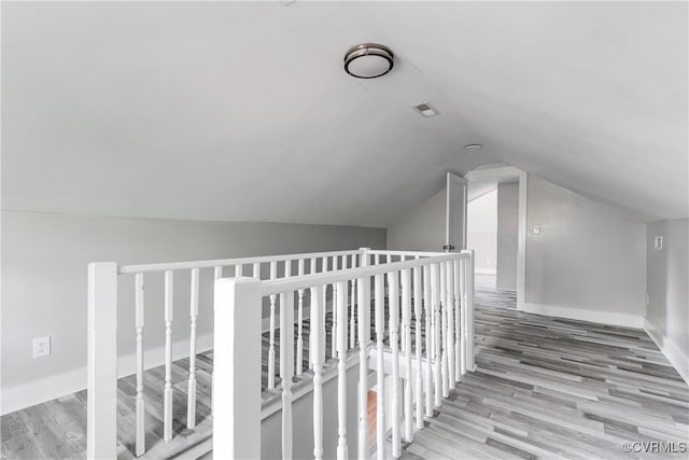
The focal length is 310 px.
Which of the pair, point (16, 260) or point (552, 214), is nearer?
point (16, 260)

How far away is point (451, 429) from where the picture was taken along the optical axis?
1.73 metres

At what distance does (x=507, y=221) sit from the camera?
6082 mm

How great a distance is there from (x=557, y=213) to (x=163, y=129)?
4604 mm

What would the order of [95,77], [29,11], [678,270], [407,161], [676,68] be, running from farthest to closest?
[407,161], [678,270], [95,77], [29,11], [676,68]

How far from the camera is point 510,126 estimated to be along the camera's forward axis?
233 centimetres

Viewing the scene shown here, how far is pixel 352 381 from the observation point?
9.45ft

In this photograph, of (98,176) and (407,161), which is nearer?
(98,176)

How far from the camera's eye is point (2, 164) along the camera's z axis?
1.72 m

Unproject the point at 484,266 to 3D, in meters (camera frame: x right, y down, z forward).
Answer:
(3.79, 0.99, 8.48)

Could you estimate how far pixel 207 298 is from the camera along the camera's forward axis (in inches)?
117

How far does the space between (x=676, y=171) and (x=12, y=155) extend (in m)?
3.47

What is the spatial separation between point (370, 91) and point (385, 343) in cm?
226

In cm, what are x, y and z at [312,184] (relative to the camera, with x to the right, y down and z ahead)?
(-33, -47, 326)

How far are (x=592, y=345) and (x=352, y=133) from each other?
10.3 ft

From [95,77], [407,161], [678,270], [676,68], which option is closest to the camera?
[676,68]

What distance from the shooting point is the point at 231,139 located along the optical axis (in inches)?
88.8

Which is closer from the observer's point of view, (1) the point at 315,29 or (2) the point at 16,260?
(1) the point at 315,29

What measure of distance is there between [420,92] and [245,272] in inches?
93.7

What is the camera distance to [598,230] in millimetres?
3979

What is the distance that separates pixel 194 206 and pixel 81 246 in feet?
2.70

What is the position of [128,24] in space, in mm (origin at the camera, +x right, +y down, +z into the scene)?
(-964, -918, 1403)

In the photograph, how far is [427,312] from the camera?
1868mm
